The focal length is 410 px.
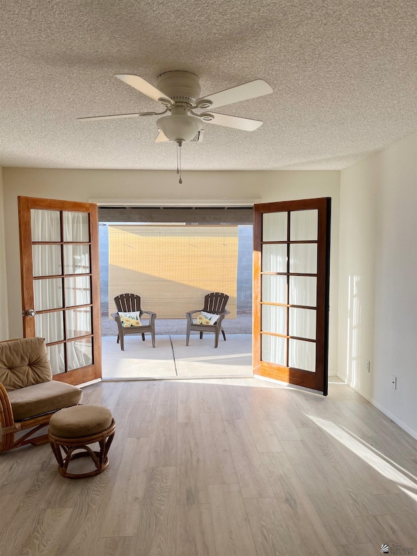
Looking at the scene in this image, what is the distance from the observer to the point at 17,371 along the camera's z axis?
11.3 ft

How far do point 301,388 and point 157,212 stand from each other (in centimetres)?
357

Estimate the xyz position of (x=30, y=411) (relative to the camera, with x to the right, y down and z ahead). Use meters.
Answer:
(-1.36, 1.02, 3.12)

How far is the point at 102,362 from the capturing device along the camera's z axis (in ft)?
19.4

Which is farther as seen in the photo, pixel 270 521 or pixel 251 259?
pixel 251 259

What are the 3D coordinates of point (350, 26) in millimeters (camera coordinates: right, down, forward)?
(592, -1050, 1707)

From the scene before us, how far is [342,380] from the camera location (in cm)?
483

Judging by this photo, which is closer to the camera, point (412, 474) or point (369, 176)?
point (412, 474)

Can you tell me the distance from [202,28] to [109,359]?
5090mm

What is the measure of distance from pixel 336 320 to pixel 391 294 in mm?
1346

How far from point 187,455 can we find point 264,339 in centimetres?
211

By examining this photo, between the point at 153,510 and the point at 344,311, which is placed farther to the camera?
the point at 344,311

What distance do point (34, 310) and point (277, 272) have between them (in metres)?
2.63

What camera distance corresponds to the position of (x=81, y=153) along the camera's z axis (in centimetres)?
400

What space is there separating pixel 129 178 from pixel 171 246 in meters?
3.36

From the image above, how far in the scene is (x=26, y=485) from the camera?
2643 mm

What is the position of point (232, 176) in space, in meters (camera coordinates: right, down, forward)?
(0.30, -1.22, 4.95)

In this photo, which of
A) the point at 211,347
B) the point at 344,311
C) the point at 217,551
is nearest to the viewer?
the point at 217,551

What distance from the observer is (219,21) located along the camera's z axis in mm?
1665

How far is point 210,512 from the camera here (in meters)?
2.34

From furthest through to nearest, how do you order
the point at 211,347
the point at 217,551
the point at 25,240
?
the point at 211,347, the point at 25,240, the point at 217,551

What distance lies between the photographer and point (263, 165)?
15.3 ft

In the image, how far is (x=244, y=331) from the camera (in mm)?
8133
